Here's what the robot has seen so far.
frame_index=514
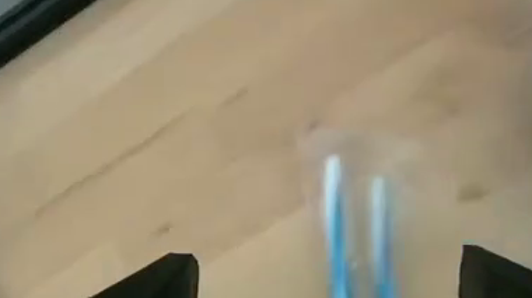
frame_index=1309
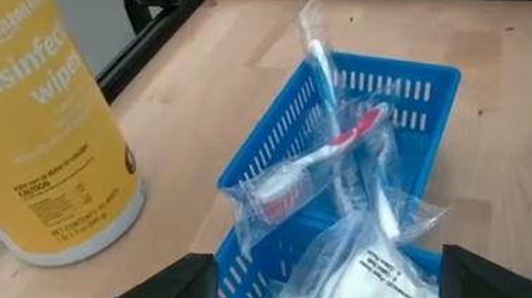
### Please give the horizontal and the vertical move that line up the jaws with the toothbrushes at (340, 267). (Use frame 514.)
2.1 cm right and 7.8 cm down

